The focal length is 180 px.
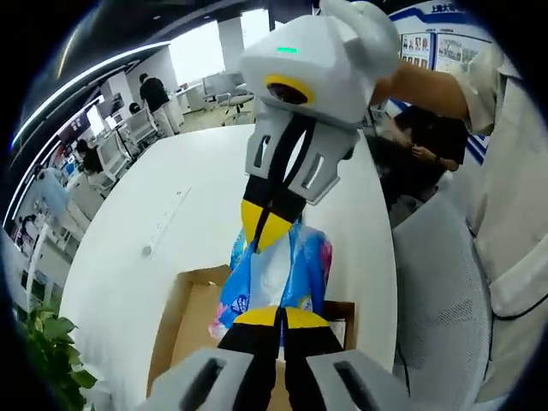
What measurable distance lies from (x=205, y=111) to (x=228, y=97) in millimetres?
1697

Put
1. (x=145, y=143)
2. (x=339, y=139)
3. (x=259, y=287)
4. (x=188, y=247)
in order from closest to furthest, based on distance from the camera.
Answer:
(x=339, y=139) < (x=259, y=287) < (x=188, y=247) < (x=145, y=143)

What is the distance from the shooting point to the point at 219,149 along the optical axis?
63.2 centimetres

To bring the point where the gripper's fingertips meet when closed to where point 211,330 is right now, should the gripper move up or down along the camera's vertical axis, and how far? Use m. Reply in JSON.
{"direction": "down", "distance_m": 0.045}

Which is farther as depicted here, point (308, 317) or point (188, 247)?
point (188, 247)

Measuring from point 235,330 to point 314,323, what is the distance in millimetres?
39

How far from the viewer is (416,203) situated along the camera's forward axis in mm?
1348

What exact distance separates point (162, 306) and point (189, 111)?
15.010 ft

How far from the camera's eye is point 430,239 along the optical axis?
10.13 inches

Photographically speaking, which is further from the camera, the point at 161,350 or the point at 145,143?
the point at 145,143

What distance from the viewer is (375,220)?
0.382 m

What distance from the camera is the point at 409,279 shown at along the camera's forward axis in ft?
0.940

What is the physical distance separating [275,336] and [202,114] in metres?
4.401

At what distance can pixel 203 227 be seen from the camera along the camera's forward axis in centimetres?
41.1

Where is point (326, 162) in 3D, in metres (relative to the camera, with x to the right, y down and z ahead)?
(0.031, -0.044, 0.121)

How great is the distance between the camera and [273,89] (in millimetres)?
77

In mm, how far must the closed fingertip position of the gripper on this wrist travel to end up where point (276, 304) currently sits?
14

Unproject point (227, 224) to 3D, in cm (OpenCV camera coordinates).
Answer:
(-12.9, 0.2, 40.8)

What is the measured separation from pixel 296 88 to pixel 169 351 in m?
0.401

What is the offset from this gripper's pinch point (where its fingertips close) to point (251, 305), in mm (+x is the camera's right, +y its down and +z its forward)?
(-22, 14, 8)

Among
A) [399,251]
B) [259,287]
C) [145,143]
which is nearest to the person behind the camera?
[259,287]

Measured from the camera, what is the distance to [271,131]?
125mm

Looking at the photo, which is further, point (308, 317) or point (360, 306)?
point (360, 306)

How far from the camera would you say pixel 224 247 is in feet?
1.222

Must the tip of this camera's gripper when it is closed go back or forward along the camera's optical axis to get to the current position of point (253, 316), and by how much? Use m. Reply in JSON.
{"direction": "back", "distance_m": 0.034}

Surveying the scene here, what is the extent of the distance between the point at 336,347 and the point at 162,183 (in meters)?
0.707

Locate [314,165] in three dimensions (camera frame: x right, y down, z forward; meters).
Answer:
(0.023, -0.043, 0.126)
